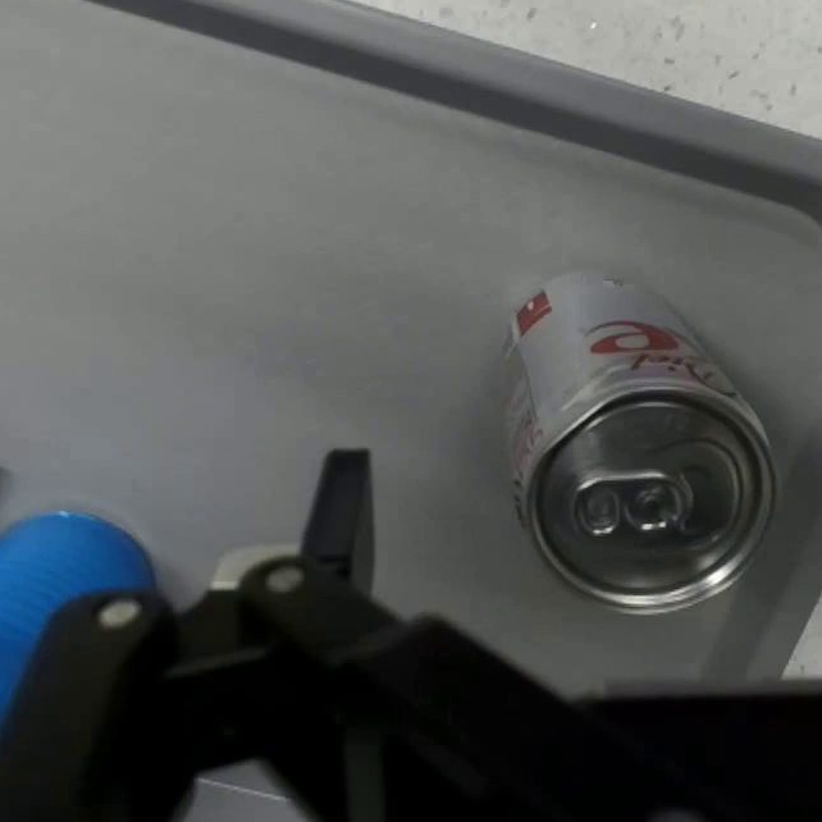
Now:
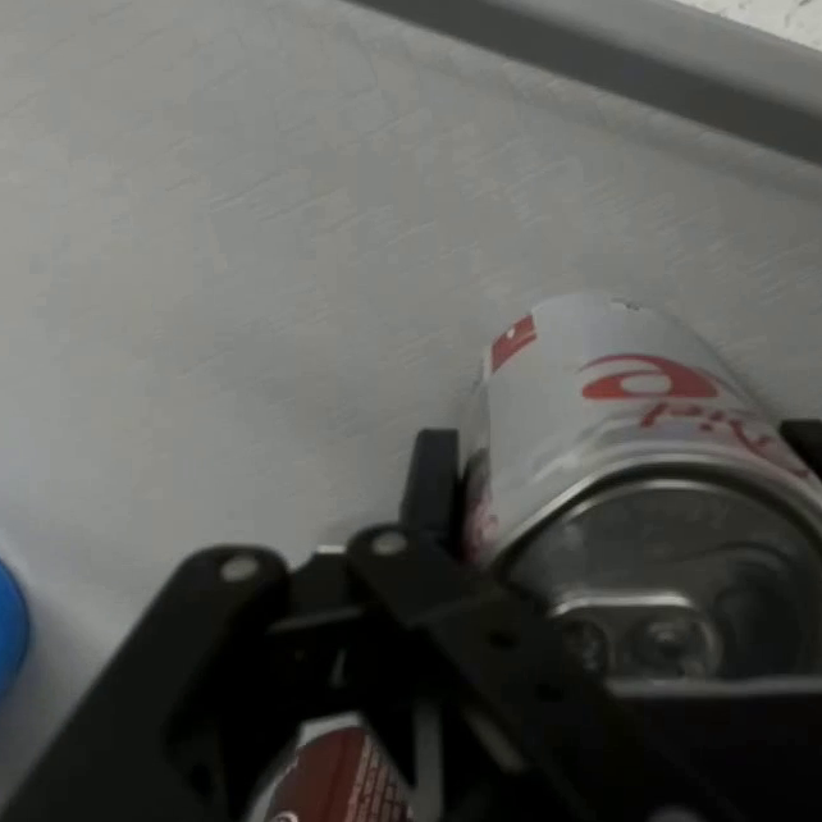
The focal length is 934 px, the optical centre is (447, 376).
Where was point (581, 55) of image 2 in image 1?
[572, 125]
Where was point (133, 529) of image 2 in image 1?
[237, 503]
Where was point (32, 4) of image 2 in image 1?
[147, 104]
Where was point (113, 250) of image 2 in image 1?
[215, 287]
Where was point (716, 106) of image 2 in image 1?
[672, 157]
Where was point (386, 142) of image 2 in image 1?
[426, 194]
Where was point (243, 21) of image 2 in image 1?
[314, 109]
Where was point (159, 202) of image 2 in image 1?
[251, 249]
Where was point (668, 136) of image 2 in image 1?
[638, 178]
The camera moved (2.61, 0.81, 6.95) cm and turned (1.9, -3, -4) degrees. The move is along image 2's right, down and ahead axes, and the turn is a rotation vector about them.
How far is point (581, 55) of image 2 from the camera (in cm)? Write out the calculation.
Match in image 1: (572, 125)
Lens distortion: small
With the camera's turn undone = (572, 125) rotated by (-1.9, 3, 4) degrees = (637, 167)
Shift in y = 167 - 55 = 112 px
Pixels from centre = 167 - 376 = -209 px
Depth = (focal length * move down - pixels from centre * move ahead) / shift = (934 * 0.81 - (-209) * 6.95) / 112 = (756.54 - (-1452.55)) / 112 = 2209.09 / 112 = 19.7 cm
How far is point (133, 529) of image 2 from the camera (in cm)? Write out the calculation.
Match in image 1: (237, 503)
Lens distortion: small
With the camera's turn undone = (237, 503) rotated by (-1.9, 3, 4) degrees = (278, 520)
Shift in x = 278 - 133 = 145 px
Pixels from centre = 278 - 447 = -169 px
Depth = (focal length * move right - pixels from centre * move ahead) / shift = (934 * 2.61 - (-169) * 6.95) / 145 = (2437.74 - (-1174.55)) / 145 = 3612.29 / 145 = 24.9 cm
